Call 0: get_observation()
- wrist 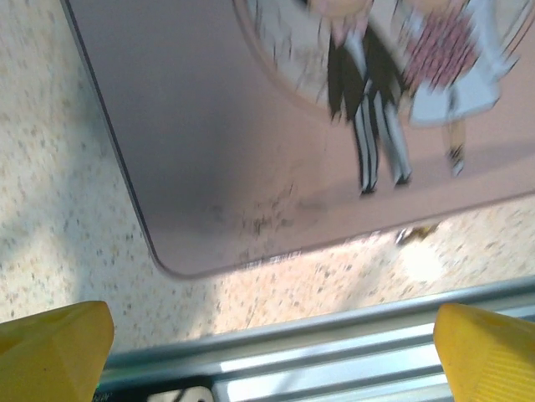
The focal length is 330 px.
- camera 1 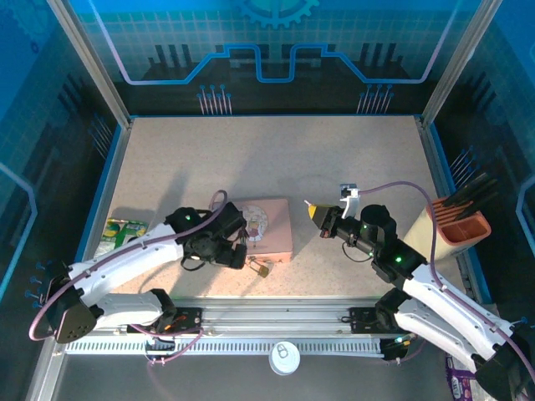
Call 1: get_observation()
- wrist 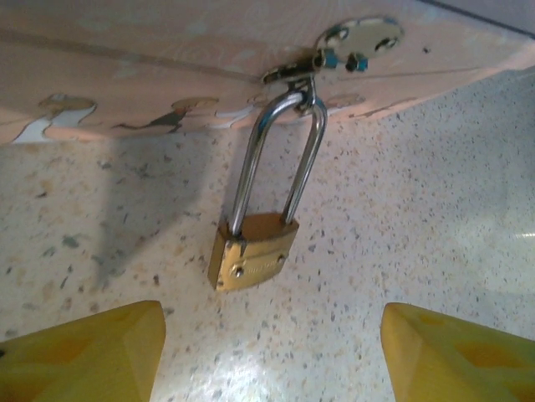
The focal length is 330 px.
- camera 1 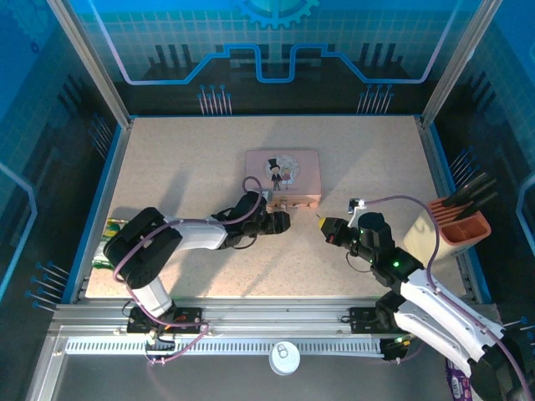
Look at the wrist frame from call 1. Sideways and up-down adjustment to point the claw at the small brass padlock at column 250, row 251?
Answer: 0.3 inches left, then 0.3 inches up
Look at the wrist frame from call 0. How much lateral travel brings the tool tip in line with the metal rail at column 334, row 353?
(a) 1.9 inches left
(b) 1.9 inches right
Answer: (b)
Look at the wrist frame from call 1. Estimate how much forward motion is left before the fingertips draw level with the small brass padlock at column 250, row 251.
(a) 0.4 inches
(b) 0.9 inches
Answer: (b)
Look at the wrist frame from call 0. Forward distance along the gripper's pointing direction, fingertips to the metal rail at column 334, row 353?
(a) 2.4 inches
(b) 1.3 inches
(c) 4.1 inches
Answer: (c)
